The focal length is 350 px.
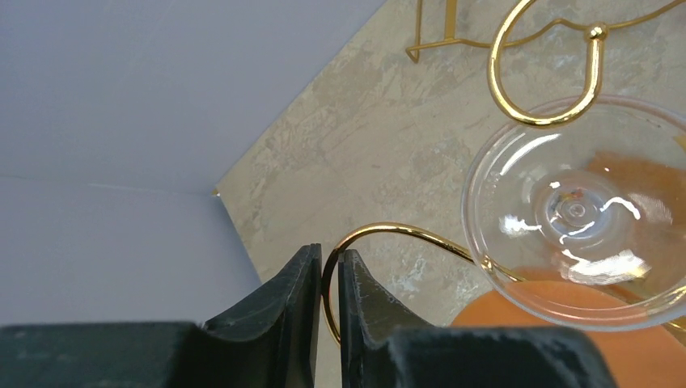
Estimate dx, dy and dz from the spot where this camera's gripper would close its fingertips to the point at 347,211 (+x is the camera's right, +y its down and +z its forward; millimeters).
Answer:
(8, -1, 372)

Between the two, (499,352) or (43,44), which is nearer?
(499,352)

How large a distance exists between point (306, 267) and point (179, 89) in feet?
1.447

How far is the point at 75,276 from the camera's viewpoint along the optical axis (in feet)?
1.368

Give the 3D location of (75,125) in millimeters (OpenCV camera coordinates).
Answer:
(-335, -86, 426)

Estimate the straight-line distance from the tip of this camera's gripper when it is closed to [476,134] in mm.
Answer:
348

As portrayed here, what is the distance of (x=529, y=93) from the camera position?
0.409 metres

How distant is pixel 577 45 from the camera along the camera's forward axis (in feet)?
1.272

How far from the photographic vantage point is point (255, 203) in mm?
613

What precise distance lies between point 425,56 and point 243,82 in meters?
0.260

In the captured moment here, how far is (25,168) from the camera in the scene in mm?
437

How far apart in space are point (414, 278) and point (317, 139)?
0.848 feet

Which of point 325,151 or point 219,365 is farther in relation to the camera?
point 325,151

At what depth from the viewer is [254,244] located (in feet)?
1.995

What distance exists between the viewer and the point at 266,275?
1.935 ft

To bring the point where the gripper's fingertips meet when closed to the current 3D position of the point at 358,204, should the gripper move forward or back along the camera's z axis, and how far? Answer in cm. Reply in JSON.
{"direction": "forward", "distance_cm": 36.3}

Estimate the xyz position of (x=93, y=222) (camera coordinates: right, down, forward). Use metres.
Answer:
(-0.351, 0.038, 0.478)

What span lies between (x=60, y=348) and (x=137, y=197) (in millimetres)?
613

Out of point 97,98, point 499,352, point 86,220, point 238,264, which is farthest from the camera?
point 238,264

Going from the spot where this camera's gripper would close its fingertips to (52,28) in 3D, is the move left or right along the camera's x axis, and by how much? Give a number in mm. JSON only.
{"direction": "left", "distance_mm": 277}

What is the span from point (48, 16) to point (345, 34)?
1.148 feet

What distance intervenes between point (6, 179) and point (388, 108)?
19.61 inches

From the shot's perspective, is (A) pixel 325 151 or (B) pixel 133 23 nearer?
(B) pixel 133 23

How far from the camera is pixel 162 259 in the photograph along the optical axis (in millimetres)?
521

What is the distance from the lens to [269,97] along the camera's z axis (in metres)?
0.556

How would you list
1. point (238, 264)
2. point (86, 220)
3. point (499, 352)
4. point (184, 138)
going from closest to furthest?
1. point (499, 352)
2. point (86, 220)
3. point (184, 138)
4. point (238, 264)

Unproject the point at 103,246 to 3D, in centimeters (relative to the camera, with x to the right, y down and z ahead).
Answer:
(-32.9, 6.8, 46.7)
